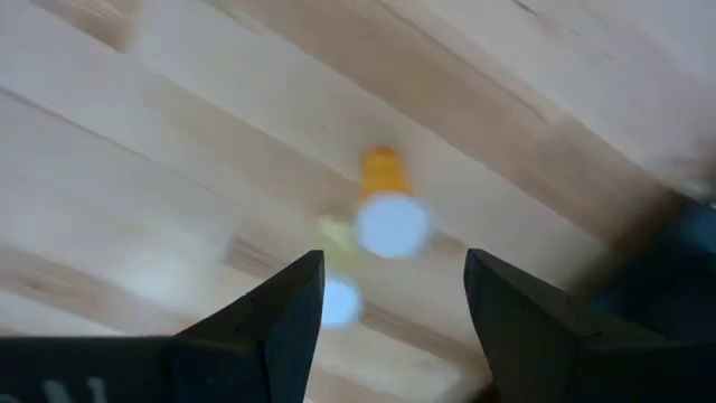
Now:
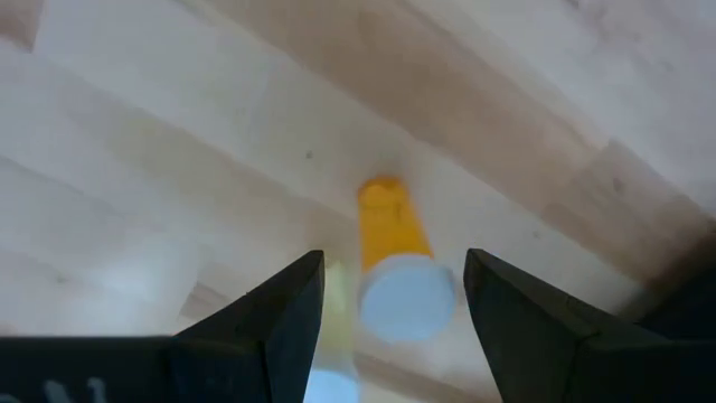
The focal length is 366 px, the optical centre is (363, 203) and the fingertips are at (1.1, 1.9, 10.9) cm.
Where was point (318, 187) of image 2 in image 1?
[330, 156]
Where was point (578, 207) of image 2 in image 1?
[544, 173]
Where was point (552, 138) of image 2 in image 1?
[516, 114]
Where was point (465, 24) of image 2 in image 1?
[440, 25]
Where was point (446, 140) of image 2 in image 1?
[431, 119]
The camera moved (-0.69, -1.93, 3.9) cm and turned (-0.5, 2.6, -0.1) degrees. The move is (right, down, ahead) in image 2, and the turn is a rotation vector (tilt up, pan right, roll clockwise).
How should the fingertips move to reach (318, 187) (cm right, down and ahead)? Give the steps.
Same point in image 1: (330, 156)
Lens distortion: small
Corrected for the turn = (330, 156) rotated by (0.5, -2.6, 0.1) degrees = (313, 152)
Disparity in y = 152 - 187 = -35 px
Pixels from centre = 152 - 203 = -51 px
Depth = (focal length * move down - pixels from centre * move ahead) / disparity = (366 * (-1.93) - (-51) * 3.9) / (-35) = (-706.38 - (-198.9)) / (-35) = -507.48 / (-35) = 14.5 cm
Right of the camera = (x - centre x) * depth / focal length = (318 - 363) * 14.5 / 366 = -1.8 cm
Down from the camera = (y - centre y) * depth / focal length = (187 - 203) * 14.5 / 366 = -0.6 cm
Offset = (right, down, depth) - fingertips = (-1.8, -0.6, 14.5) - (1.1, 1.9, 10.9) = (-2.9, -2.5, 3.6) cm
Between the fingers? no
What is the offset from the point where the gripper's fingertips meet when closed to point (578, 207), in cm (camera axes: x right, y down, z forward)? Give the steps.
Same point in image 1: (544, 173)
Lens distortion: small
Corrected for the turn = (544, 173) rotated by (0.5, -2.6, 0.1) degrees = (524, 171)
Disparity in x = 524 - 578 = -54 px
Pixels from centre = 524 - 363 = 161 px
Depth = (focal length * move right - pixels from centre * move ahead) / disparity = (366 * (-0.69) - 161 * 3.9) / (-54) = (-252.54 - 627.9) / (-54) = -880.44 / (-54) = 16.3 cm
Right of the camera = (x - centre x) * depth / focal length = (578 - 363) * 16.3 / 366 = 9.6 cm
Down from the camera = (y - centre y) * depth / focal length = (207 - 203) * 16.3 / 366 = 0.2 cm
Offset = (right, down, depth) - fingertips = (9.6, 0.2, 16.3) - (1.1, 1.9, 10.9) = (8.5, -1.7, 5.4) cm
Between the fingers? no
